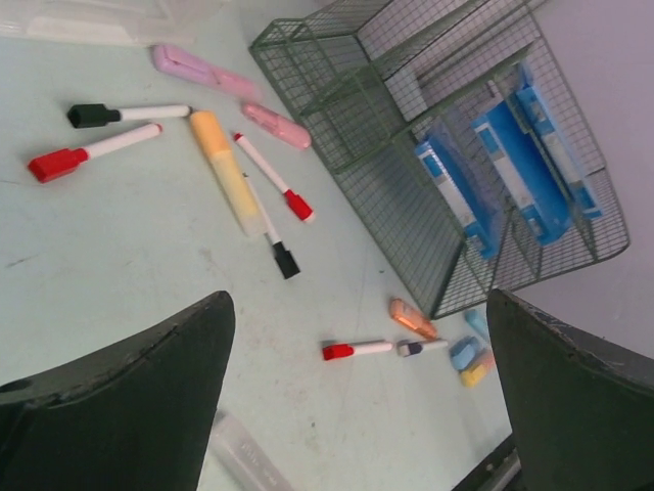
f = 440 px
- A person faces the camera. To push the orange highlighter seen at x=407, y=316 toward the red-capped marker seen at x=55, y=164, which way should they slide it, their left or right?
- Right.
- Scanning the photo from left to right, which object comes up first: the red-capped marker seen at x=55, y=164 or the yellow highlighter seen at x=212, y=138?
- The red-capped marker.
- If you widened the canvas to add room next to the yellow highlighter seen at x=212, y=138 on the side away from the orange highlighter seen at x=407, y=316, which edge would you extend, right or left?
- Left.
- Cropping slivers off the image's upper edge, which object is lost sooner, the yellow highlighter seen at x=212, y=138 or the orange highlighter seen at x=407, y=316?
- The yellow highlighter.
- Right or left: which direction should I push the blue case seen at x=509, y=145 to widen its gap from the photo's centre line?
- Right.
